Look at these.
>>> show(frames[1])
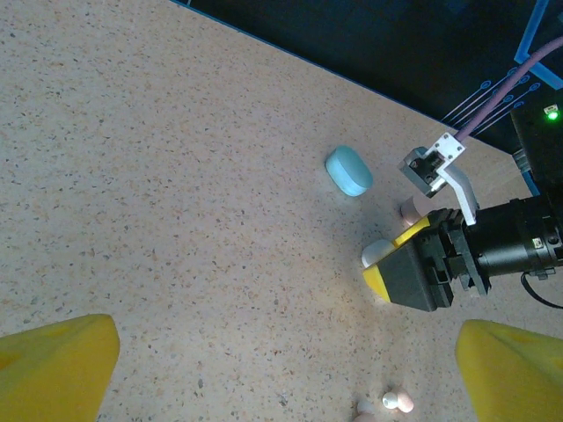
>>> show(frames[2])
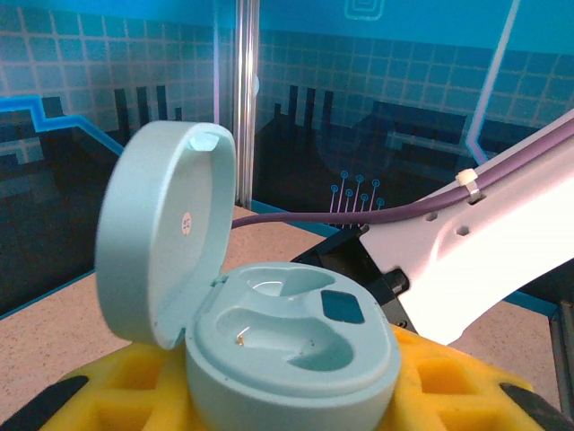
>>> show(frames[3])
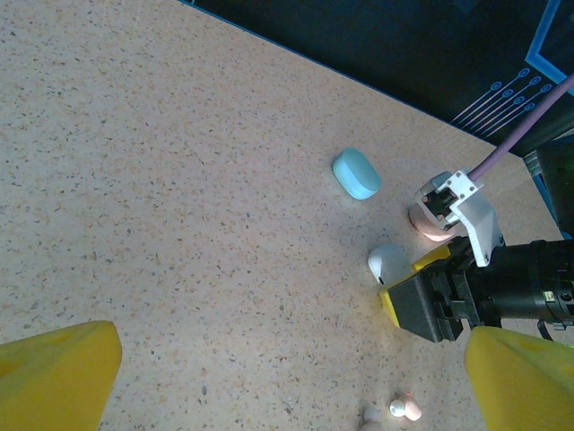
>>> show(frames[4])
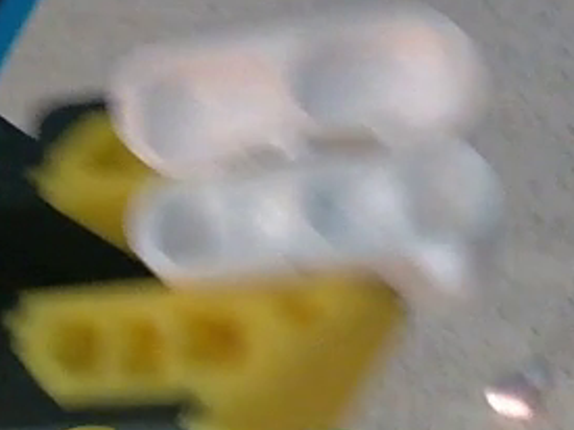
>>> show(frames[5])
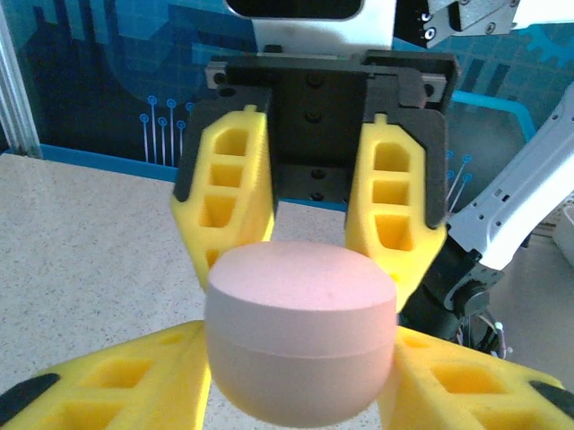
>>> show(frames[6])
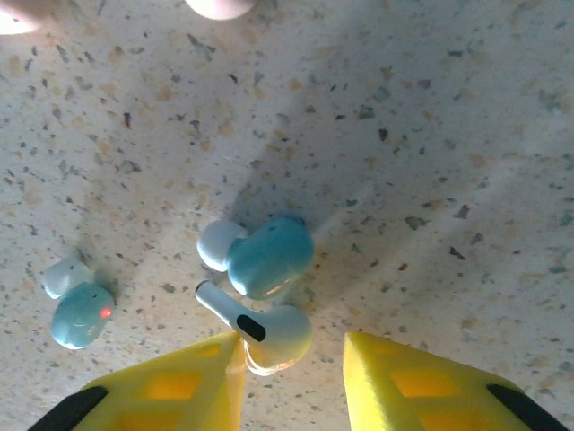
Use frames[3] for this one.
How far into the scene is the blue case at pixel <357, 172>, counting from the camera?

37.8 cm

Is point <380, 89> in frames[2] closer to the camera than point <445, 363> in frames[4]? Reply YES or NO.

NO

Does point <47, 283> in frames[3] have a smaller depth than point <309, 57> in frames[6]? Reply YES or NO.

NO

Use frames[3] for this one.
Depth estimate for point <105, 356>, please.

8.6 cm

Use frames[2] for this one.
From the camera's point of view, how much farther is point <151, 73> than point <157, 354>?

55.3 cm

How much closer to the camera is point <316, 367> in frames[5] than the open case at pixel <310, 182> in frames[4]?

7.2 cm

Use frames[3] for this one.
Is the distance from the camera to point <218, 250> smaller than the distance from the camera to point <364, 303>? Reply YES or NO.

YES

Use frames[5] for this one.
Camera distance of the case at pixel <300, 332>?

6.1 cm

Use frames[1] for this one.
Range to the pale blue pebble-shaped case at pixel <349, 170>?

37.7 cm

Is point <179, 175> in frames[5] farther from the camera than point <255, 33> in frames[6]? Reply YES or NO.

YES

